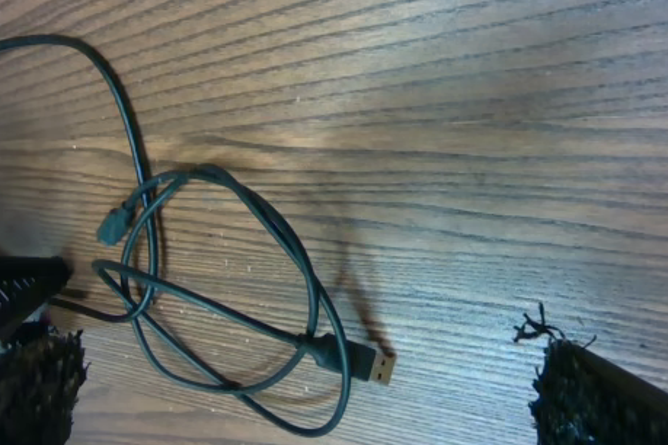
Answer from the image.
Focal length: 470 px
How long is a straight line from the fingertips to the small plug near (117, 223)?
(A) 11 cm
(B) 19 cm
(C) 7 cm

B

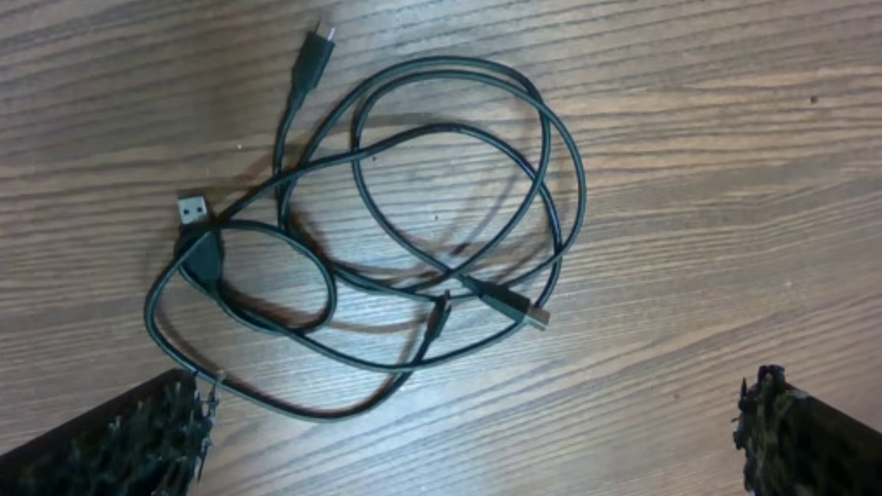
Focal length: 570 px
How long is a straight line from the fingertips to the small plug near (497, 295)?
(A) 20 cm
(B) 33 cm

A

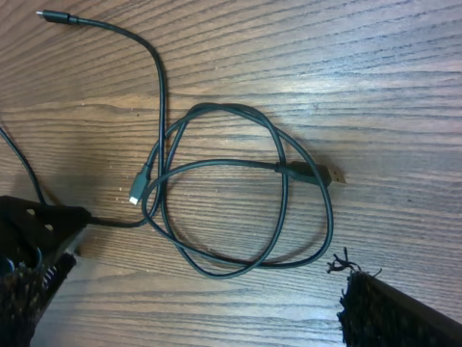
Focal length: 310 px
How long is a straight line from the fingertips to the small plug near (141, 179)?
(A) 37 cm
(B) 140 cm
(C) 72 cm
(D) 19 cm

D

